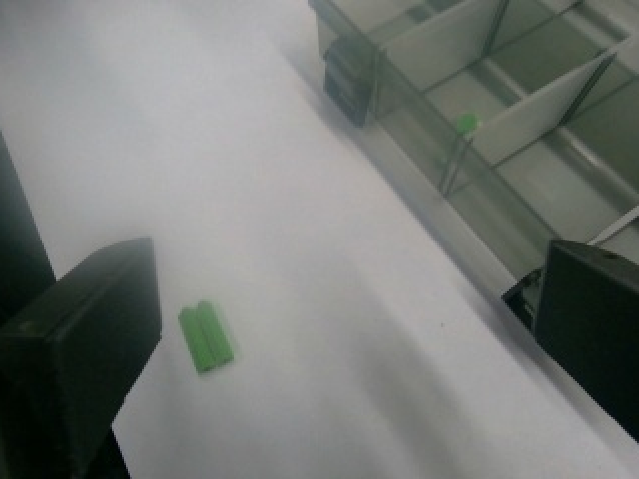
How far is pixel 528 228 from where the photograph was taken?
134mm

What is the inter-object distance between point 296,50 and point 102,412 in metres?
0.196

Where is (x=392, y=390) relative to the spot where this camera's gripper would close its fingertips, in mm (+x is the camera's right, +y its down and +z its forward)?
(21, 47, 42)

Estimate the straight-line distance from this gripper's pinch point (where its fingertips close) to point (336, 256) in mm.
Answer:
63

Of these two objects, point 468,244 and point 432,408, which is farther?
point 468,244

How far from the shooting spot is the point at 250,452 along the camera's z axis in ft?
0.492

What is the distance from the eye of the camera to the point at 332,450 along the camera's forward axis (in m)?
0.149

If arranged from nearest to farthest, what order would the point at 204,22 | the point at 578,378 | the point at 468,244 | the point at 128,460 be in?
the point at 578,378 < the point at 128,460 < the point at 468,244 < the point at 204,22

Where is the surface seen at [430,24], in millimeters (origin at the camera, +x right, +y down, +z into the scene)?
(42, -81, 165)

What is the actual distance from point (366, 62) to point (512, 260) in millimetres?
90

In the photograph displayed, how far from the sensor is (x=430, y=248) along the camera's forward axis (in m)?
0.174

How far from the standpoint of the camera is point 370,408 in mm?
153

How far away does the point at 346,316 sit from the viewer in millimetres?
166

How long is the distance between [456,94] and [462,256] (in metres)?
0.078

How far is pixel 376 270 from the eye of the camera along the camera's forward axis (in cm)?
17.2

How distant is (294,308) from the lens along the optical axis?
0.168 m

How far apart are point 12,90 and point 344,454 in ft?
0.786

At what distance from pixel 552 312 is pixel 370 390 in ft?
0.269

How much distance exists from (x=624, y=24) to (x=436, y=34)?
10.8cm

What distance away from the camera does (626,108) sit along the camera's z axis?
0.158 metres

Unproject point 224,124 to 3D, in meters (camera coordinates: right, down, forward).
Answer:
(-0.045, -0.054, 0.204)

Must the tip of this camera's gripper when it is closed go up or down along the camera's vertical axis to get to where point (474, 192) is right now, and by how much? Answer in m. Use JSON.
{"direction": "up", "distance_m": 0.023}

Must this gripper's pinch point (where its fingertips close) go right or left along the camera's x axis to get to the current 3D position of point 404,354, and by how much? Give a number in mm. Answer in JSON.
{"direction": "right", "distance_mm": 26}

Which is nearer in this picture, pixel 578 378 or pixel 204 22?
pixel 578 378

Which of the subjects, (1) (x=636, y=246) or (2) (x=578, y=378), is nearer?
(2) (x=578, y=378)

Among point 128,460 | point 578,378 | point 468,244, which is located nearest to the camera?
point 578,378

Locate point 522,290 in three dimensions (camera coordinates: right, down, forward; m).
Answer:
(0.067, 0.017, 0.145)
